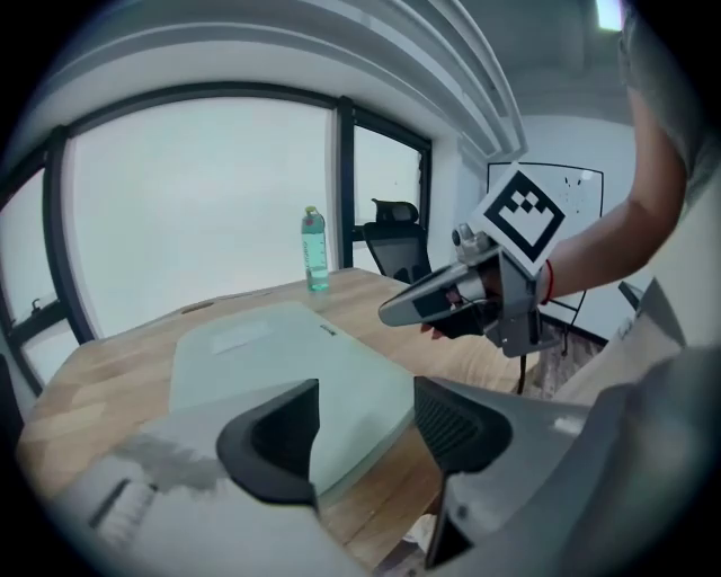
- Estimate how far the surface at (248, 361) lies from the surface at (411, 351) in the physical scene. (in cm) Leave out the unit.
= 25.7
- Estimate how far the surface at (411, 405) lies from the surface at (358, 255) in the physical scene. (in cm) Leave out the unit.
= 108.4
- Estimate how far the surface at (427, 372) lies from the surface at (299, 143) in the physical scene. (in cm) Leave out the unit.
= 116.4
